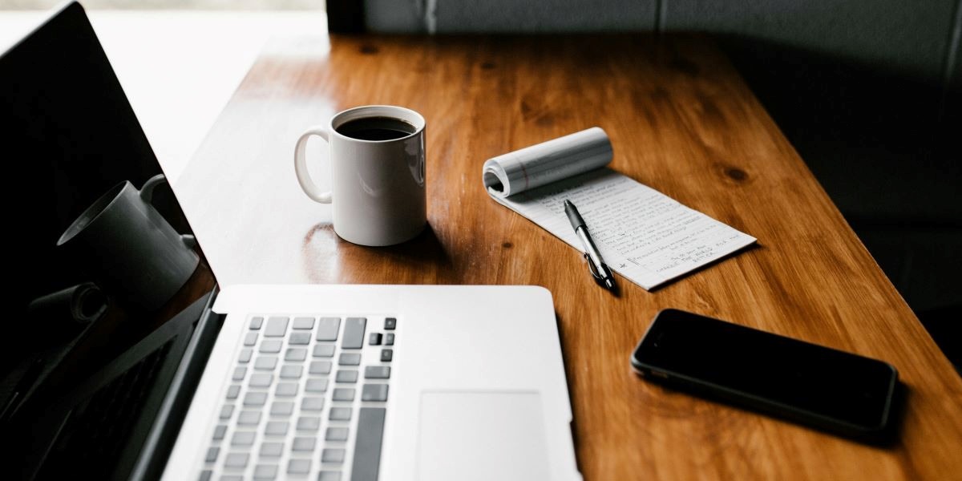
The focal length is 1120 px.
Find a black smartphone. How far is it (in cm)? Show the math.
Position in the image: (768, 372)
Opposite edges: (640, 341), (891, 405)
Size in pixels = sqrt((891 - 640)^2 + (405 - 341)^2) = 259 px
True size: about 15.4 cm
Distance = focal length * true size / size in pixels = 1120 * 15.4 / 259 = 66.6 cm
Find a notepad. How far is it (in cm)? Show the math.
Position in the image: (610, 210)
Opposite edges: (489, 159), (723, 256)
Size in pixels = sqrt((723 - 489)^2 + (256 - 159)^2) = 253 px
True size: about 19.2 cm
Distance = focal length * true size / size in pixels = 1120 * 19.2 / 253 = 85.0 cm
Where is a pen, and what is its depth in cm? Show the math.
Position in the image: (588, 247)
Opposite edges: (566, 199), (609, 288)
Size in pixels = sqrt((609 - 566)^2 + (288 - 199)^2) = 99 px
True size: about 6.9 cm
Distance = focal length * true size / size in pixels = 1120 * 6.9 / 99 = 78.1 cm
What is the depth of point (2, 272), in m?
0.571
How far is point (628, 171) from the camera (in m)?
0.928
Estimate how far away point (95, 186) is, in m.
0.649
